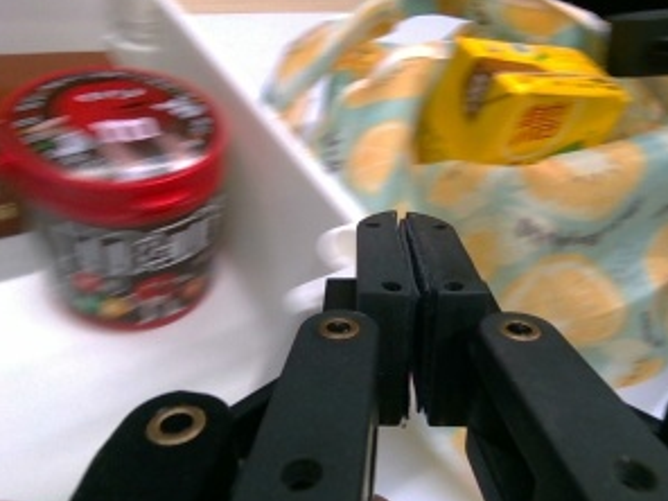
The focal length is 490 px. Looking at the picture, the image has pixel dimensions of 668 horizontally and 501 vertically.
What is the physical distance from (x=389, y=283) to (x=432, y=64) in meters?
0.148

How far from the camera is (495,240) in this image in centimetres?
16.6

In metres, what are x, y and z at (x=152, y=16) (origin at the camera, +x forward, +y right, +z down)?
(0.223, -0.080, -0.104)

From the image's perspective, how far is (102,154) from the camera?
14.6cm

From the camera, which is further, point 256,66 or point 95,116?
point 256,66

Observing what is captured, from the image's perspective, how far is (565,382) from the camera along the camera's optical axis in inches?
2.36

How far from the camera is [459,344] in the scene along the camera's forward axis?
0.260ft

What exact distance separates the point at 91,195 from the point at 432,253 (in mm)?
101

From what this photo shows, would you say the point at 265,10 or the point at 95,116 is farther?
the point at 265,10

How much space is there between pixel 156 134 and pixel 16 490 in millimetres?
114

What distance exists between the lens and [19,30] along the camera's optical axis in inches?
8.25

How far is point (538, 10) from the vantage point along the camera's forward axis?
0.683 ft

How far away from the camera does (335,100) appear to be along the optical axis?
0.662ft

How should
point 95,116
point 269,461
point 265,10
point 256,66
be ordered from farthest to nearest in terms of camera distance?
1. point 265,10
2. point 256,66
3. point 95,116
4. point 269,461

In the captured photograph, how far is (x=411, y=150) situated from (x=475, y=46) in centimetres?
4.5

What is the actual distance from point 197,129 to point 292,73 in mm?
68

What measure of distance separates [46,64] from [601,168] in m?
0.220

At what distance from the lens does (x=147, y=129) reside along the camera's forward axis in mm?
156

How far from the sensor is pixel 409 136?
0.187 meters

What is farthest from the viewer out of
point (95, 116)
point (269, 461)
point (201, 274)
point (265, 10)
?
point (265, 10)

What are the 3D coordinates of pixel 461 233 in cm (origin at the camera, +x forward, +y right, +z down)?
(17.2, 4.6, -0.6)

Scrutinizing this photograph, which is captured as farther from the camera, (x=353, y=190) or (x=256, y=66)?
(x=256, y=66)

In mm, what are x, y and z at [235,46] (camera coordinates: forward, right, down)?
(380, -74, -156)
